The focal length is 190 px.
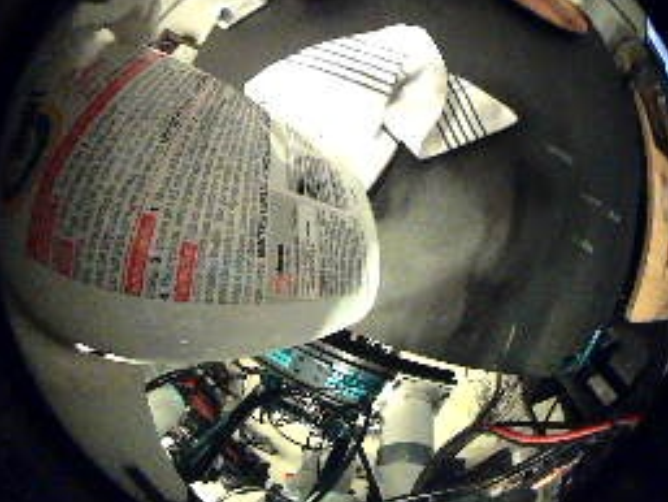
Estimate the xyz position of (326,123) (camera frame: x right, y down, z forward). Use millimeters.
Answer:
(-12, -157, 210)

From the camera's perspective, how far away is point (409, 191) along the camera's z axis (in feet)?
0.705

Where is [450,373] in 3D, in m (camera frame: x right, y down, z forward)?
(0.242, 0.278, 0.351)

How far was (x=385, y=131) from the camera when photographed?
0.643ft

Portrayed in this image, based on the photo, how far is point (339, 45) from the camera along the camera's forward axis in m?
0.135

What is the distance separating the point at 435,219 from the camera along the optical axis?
210 mm

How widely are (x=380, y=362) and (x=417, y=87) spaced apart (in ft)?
1.488

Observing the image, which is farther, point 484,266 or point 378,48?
point 484,266

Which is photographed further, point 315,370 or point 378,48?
point 315,370

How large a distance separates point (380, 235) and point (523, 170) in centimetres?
20.3

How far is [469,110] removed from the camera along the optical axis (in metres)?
0.150

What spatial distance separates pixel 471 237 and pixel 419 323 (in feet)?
0.413

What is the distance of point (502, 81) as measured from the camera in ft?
0.440

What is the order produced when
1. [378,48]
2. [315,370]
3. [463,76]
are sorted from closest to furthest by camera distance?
[378,48], [463,76], [315,370]

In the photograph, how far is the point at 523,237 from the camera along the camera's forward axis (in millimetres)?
173

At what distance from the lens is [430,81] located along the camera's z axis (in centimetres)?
13.6

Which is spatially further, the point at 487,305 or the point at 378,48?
the point at 487,305

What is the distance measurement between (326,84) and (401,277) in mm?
249

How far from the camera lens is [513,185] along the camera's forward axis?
0.167 meters

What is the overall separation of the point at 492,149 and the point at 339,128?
19.4 cm

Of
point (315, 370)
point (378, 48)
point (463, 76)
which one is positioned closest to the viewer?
point (378, 48)

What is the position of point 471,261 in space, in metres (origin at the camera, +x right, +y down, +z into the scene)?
(0.162, 0.019, 0.202)

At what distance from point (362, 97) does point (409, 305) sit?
0.835ft
